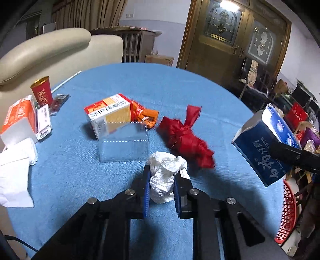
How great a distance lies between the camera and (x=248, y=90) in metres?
1.542

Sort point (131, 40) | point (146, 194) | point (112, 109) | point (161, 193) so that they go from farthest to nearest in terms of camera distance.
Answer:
point (131, 40) → point (112, 109) → point (161, 193) → point (146, 194)

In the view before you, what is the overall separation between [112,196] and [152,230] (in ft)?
0.228

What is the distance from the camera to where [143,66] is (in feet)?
1.764

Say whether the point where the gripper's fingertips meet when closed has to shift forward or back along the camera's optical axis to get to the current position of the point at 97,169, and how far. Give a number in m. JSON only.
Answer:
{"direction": "forward", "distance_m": 0.035}

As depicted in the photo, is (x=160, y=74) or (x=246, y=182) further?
(x=160, y=74)

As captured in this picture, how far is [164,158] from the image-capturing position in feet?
0.382

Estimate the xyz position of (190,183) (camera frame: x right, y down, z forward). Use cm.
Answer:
(2.5, 3.7, 9.0)

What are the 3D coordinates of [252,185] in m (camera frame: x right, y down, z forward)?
(0.185, 0.097, 0.178)

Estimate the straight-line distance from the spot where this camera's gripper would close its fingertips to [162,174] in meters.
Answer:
0.024

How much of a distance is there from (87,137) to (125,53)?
6.650 feet

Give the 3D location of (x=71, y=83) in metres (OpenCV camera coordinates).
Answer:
(-0.340, -0.207, 0.354)

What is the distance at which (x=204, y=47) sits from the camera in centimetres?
180.2

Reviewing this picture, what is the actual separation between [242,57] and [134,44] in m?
2.084

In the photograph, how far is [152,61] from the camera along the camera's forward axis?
1835 mm

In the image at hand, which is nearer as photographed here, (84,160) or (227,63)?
(84,160)

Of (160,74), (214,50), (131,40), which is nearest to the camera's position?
(160,74)

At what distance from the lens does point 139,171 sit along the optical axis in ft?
0.581

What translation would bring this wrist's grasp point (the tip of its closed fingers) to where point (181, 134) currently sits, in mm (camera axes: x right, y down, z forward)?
(37, -38, 67)

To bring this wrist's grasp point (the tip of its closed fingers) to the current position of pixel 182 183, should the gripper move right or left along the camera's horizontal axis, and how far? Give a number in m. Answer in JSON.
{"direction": "right", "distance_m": 0.018}

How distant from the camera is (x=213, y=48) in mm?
1771

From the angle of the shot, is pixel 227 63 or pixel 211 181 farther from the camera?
pixel 227 63

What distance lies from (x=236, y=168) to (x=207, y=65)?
2533mm

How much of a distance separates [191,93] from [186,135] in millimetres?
249

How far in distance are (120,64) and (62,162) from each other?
57.4 centimetres

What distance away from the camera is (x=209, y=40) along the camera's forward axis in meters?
1.664

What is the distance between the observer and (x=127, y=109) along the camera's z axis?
21.1 cm
